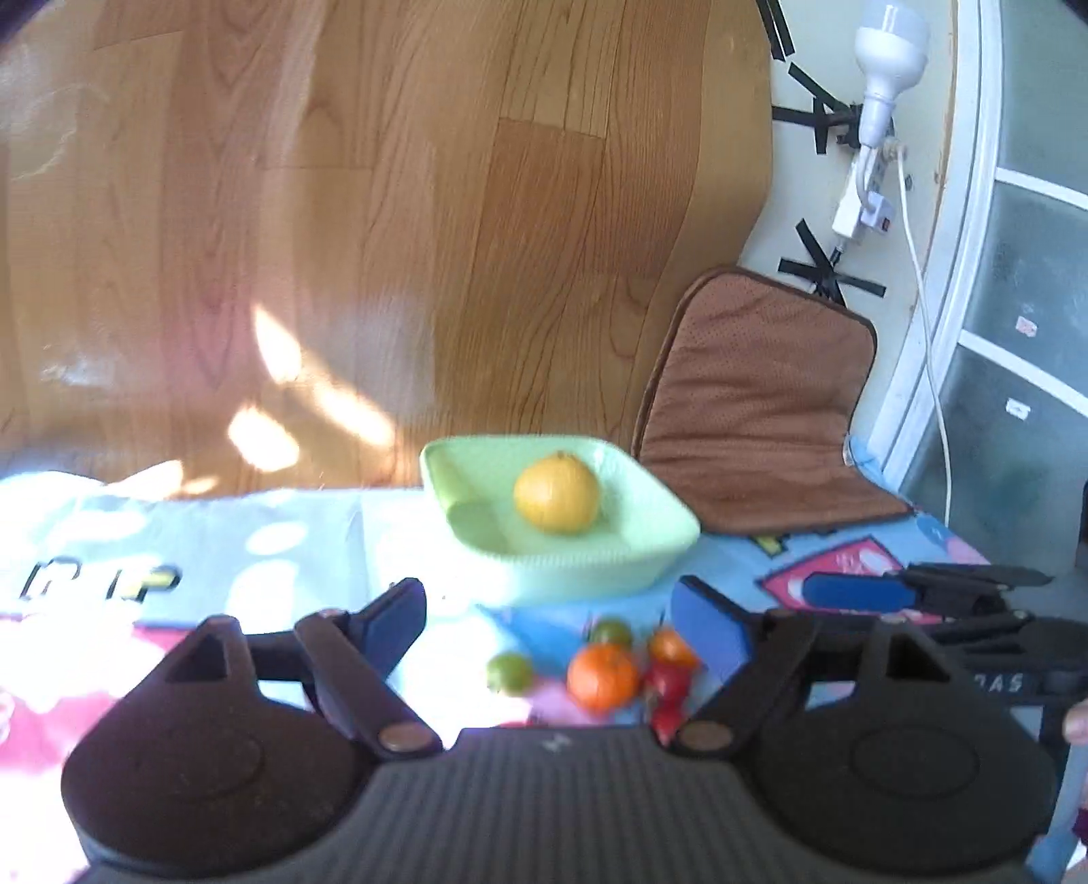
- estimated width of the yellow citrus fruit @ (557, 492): 6.4 cm.
